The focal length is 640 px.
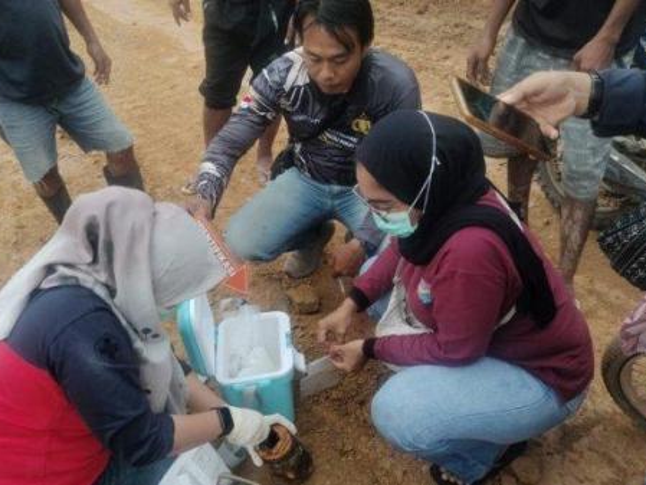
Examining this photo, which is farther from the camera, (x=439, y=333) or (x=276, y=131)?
(x=276, y=131)

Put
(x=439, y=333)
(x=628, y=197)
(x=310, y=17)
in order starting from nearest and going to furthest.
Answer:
(x=439, y=333) → (x=310, y=17) → (x=628, y=197)

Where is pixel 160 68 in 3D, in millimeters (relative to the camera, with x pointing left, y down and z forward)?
(1388, -1486, 5422)

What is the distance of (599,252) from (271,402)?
6.67ft

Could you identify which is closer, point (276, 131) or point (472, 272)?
point (472, 272)

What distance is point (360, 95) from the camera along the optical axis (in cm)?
262

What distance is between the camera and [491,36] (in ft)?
10.7

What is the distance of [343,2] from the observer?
2.31 m

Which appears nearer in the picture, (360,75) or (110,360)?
(110,360)

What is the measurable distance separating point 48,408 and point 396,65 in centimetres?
186

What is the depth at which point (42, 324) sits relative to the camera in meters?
1.48

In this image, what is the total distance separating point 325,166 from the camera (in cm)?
284

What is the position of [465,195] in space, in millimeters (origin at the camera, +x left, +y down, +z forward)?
(-405, -135, 1852)

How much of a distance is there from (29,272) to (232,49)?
213 centimetres

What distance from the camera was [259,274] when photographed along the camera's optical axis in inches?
132

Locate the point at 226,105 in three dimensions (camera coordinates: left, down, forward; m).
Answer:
(0.54, -0.77, 3.59)

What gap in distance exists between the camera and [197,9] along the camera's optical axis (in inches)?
260

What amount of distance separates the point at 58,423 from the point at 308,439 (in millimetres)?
1163

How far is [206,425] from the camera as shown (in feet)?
6.20

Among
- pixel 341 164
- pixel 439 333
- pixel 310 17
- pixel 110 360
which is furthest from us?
pixel 341 164

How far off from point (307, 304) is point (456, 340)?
1.26m

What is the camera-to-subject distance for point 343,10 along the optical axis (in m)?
2.30

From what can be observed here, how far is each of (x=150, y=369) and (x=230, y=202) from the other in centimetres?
221
